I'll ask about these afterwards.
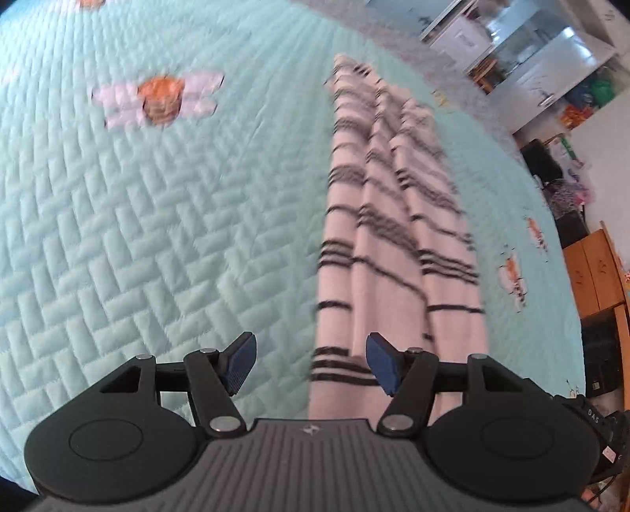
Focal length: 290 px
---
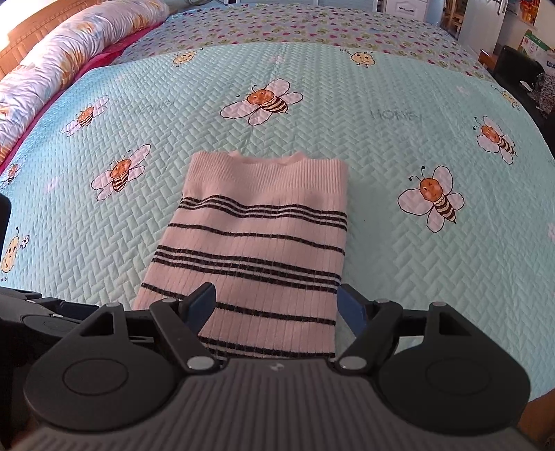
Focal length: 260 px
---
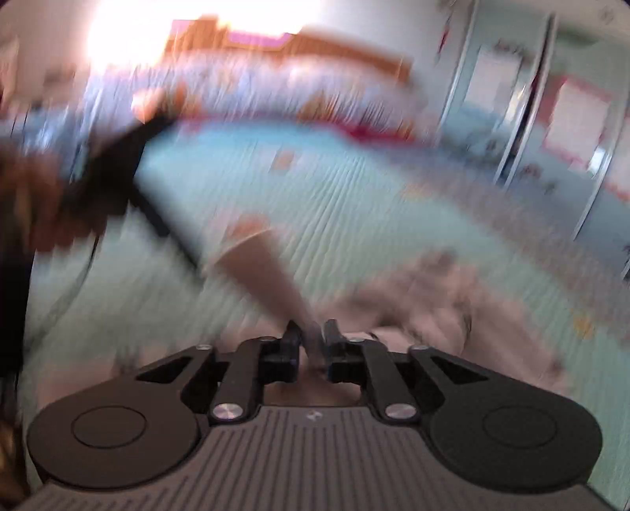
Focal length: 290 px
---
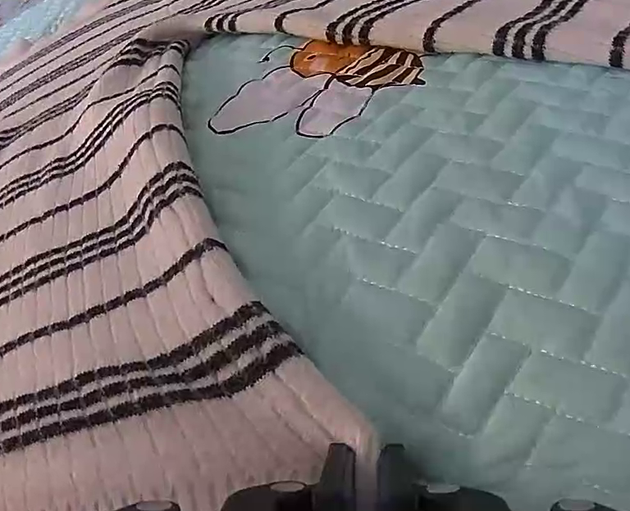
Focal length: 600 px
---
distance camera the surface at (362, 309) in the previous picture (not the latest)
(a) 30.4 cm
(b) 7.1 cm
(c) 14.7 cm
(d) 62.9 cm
(a) 30.4 cm
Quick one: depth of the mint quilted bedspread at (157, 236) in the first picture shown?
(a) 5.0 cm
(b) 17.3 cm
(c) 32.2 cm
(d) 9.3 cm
(b) 17.3 cm
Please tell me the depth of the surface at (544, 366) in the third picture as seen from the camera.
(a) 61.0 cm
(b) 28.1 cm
(b) 28.1 cm
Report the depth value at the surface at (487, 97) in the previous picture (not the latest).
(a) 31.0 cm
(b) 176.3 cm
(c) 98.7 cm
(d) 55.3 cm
(b) 176.3 cm
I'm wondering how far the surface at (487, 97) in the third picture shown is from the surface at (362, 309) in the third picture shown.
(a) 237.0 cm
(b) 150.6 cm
(a) 237.0 cm
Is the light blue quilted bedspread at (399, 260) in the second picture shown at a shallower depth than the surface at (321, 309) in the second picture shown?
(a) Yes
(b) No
(b) No
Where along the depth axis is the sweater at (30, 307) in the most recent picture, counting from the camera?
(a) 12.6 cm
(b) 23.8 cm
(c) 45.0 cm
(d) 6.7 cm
(b) 23.8 cm
